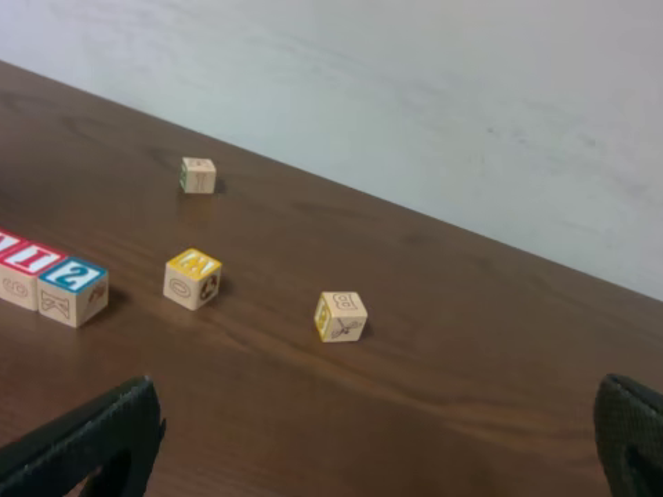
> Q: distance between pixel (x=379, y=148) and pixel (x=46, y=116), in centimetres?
40.6
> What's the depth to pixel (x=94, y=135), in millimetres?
551
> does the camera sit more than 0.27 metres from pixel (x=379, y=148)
Yes
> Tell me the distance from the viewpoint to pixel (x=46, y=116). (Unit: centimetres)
55.8
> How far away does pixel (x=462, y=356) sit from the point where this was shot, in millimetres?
387
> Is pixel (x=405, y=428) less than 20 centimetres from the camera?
No
